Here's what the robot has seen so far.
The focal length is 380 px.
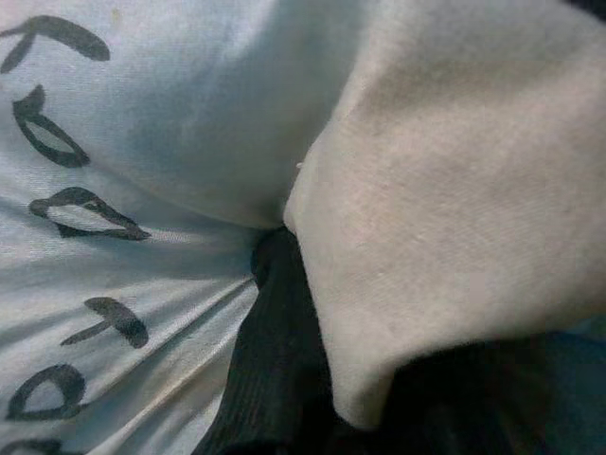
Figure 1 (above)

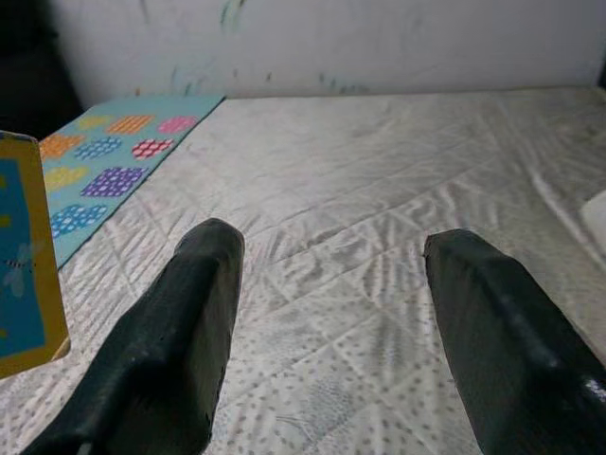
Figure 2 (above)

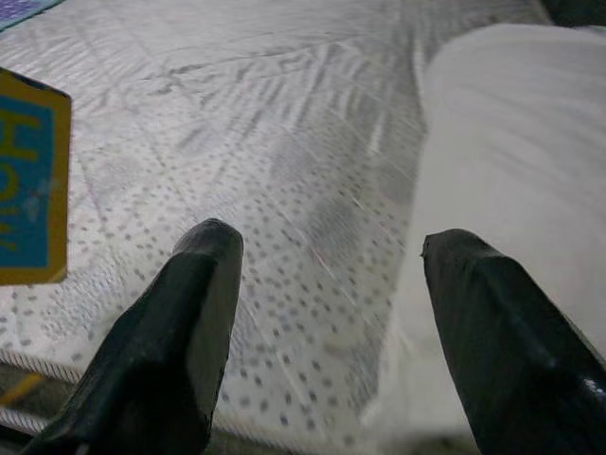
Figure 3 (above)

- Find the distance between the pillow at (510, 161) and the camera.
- 325 millimeters.
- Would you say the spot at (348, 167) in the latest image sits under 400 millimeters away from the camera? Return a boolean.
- False
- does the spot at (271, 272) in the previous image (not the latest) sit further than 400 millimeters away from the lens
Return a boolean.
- True
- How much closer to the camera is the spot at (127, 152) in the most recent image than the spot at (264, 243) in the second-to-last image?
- 154 millimeters.
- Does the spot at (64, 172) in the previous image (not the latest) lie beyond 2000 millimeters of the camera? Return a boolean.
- False
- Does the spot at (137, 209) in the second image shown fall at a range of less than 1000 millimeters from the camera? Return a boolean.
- True
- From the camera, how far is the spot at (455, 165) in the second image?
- 857 millimeters.
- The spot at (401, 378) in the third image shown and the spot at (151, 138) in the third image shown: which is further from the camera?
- The spot at (151, 138) in the third image shown.
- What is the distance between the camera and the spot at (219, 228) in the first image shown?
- 86 millimeters.
